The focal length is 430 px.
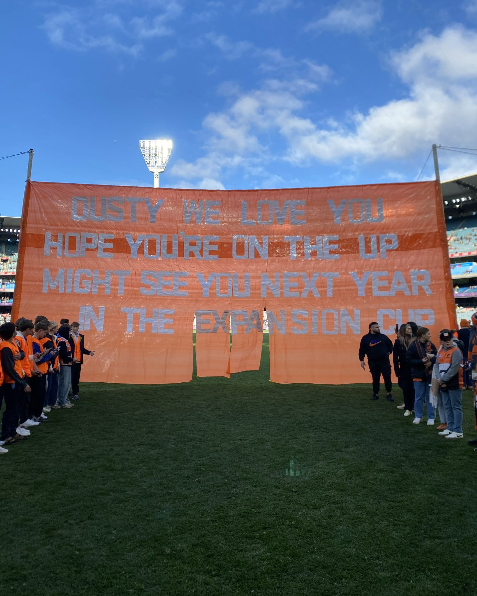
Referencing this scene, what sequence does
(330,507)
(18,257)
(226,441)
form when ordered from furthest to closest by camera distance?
1. (18,257)
2. (226,441)
3. (330,507)

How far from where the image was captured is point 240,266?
1005 cm

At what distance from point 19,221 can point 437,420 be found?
175ft

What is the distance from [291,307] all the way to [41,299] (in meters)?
5.65

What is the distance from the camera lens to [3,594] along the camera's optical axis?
9.14ft

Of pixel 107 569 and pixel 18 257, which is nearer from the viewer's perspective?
pixel 107 569

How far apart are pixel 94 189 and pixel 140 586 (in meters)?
8.96

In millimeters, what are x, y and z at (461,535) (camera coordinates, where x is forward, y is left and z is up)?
(3521, -1820, -1934)

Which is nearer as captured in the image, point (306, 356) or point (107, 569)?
point (107, 569)

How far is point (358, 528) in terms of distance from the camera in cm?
364

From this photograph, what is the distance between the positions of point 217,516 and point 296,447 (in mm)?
2235

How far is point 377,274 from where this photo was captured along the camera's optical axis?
387 inches

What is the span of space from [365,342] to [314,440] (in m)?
3.56

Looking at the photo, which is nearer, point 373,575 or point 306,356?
point 373,575

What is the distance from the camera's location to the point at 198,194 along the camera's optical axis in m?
10.3

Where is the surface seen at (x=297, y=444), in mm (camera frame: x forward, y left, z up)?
(6016, -822, -2039)

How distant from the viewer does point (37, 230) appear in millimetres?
9828

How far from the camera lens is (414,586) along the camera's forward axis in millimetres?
2869

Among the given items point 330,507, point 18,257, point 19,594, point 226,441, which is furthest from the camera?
point 18,257

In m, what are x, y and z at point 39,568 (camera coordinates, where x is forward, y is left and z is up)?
(3.08, 1.42, -1.93)

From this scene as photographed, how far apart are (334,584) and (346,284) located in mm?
7572

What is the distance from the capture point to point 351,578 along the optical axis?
9.71ft

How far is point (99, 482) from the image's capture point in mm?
4637
